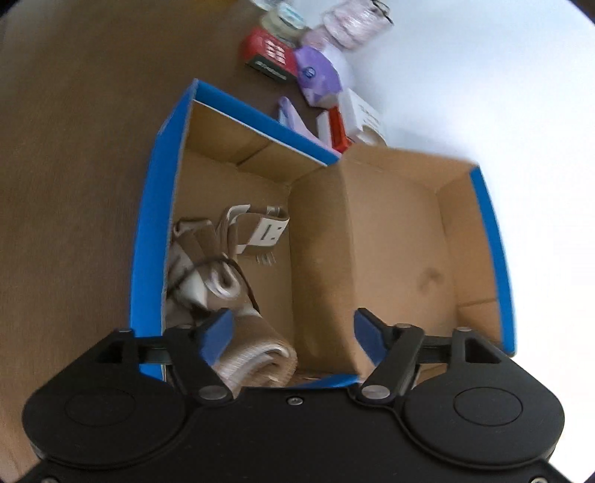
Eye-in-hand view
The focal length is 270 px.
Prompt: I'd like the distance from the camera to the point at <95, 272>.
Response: Approximately 213 mm

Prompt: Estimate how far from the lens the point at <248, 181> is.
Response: Approximately 371 mm

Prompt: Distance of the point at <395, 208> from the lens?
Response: Approximately 393 mm

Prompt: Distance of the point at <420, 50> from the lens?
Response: Approximately 481 mm

